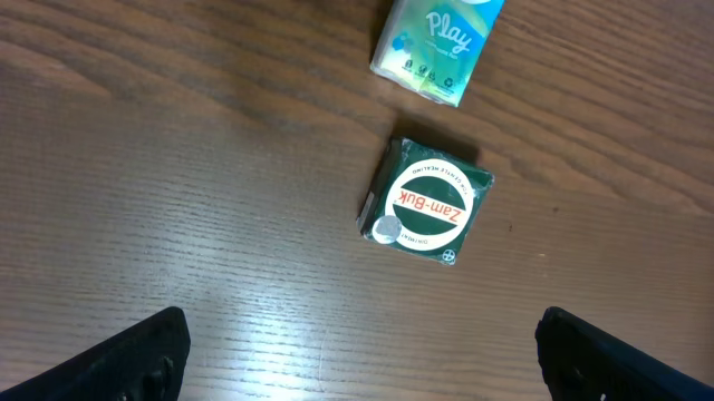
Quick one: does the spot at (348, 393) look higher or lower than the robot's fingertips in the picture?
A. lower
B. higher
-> A. lower
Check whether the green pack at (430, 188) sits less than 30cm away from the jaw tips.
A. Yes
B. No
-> A. Yes
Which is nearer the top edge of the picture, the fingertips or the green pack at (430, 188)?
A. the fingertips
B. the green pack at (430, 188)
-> B. the green pack at (430, 188)
